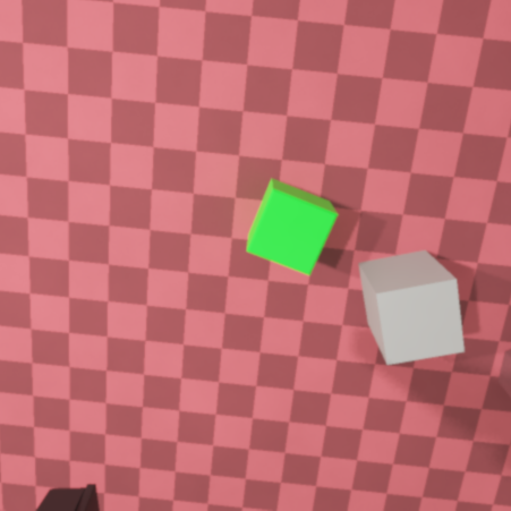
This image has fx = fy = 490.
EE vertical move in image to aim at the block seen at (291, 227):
up
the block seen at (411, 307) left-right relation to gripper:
right
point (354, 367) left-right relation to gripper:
right
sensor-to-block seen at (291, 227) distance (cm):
21.7
